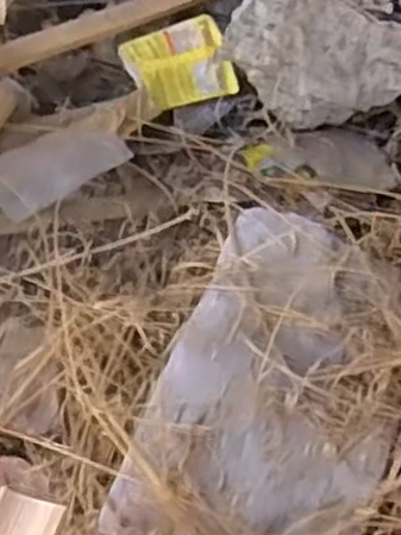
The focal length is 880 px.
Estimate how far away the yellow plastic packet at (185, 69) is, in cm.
105.9
